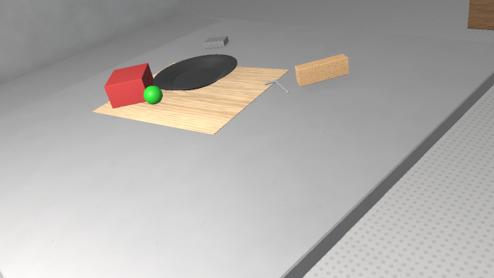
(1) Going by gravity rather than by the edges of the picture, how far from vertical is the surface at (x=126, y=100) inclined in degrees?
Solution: about 0 degrees
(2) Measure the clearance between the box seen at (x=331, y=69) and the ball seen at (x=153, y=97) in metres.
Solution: about 0.283 metres
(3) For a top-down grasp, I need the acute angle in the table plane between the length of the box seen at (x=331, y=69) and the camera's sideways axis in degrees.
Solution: about 11 degrees
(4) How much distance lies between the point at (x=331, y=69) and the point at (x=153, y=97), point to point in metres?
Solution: about 0.368 metres
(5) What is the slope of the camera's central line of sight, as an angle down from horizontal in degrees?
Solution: about 30 degrees
